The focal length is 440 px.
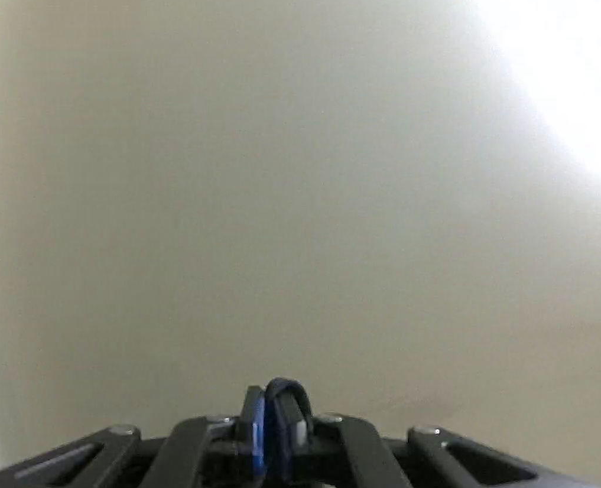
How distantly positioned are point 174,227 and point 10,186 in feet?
0.57

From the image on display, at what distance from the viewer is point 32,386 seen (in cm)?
37.6

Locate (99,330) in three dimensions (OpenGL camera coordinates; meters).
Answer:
(-0.184, -0.077, -0.367)

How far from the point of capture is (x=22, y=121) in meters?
0.34

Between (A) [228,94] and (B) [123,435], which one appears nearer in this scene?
(B) [123,435]

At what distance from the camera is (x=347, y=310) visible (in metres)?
0.36

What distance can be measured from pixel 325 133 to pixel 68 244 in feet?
0.80

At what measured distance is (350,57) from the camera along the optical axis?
1.068ft

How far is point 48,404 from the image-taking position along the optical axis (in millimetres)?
377

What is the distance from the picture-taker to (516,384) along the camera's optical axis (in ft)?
1.16

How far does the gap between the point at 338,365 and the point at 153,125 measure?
252 mm

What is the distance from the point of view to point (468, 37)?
0.33 m

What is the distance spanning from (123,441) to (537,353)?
375mm

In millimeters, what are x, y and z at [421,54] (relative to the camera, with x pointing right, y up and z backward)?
(99, 156, -328)

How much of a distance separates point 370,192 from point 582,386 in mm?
283

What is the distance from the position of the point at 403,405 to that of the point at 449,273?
12.2 centimetres

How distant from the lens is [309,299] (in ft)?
1.17

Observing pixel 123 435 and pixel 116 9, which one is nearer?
pixel 123 435

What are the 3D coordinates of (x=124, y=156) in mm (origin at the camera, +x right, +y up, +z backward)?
(-145, 75, -340)

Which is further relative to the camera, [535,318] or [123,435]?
[535,318]

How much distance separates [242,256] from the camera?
13.85 inches
